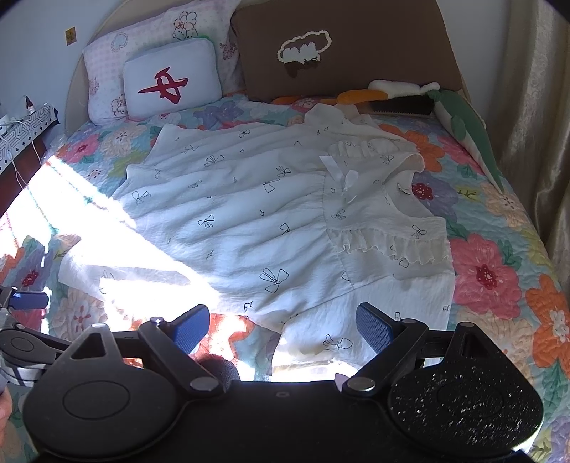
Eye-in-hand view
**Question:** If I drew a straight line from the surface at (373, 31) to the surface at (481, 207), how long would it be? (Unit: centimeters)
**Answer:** About 51.7 cm.

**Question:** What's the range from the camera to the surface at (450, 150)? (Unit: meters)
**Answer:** About 0.512 m.

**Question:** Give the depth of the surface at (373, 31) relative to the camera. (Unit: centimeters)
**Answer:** About 49.5 cm.

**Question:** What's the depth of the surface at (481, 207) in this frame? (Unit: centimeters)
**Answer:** About 41.0 cm.

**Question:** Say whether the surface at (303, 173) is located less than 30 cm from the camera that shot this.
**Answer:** No.

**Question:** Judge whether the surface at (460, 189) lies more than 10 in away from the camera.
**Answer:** Yes.

